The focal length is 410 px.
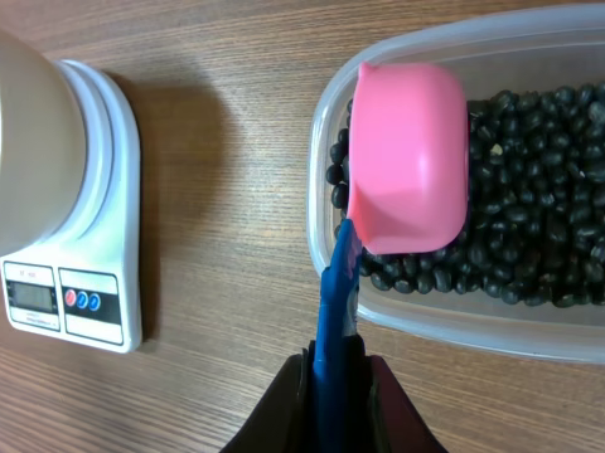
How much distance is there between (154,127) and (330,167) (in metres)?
0.198

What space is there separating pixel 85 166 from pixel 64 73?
67 mm

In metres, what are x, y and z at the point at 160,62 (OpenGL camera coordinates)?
(-0.104, 0.122, -0.312)

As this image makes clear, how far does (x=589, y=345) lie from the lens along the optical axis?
4.99 inches

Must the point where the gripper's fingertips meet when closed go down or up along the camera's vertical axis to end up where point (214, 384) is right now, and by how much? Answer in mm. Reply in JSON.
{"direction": "down", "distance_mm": 78}

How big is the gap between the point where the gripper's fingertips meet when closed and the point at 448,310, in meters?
0.087

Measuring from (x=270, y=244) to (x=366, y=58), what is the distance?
14.3cm

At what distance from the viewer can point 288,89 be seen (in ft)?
0.860

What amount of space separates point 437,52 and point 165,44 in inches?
8.98

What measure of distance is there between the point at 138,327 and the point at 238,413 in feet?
0.324

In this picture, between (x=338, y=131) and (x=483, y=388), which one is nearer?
(x=338, y=131)

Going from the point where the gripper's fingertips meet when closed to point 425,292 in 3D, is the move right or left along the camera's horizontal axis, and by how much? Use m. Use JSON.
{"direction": "right", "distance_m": 0.046}

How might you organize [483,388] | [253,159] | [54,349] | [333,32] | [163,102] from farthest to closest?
[54,349]
[163,102]
[253,159]
[333,32]
[483,388]

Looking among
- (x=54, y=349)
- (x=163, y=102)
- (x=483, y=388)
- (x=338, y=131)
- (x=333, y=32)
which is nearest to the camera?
(x=338, y=131)

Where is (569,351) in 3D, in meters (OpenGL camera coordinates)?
(0.091, -0.043, -0.132)

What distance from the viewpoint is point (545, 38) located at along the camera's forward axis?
0.136 metres

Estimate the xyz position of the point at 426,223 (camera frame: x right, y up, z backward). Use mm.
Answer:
(42, 1, -134)

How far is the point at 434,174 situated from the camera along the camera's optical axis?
129mm

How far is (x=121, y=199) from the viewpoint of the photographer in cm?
30.3

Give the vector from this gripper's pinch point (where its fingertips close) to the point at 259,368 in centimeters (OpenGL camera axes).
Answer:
(-3.6, -6.1, -18.3)

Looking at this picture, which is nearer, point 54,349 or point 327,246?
point 327,246

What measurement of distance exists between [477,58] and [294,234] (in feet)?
0.488

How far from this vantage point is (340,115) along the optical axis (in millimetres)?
171

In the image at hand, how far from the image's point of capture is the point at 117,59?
1.094 feet

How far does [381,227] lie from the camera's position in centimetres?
13.6

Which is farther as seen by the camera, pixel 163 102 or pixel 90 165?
pixel 163 102

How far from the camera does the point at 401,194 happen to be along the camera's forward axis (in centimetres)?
13.1
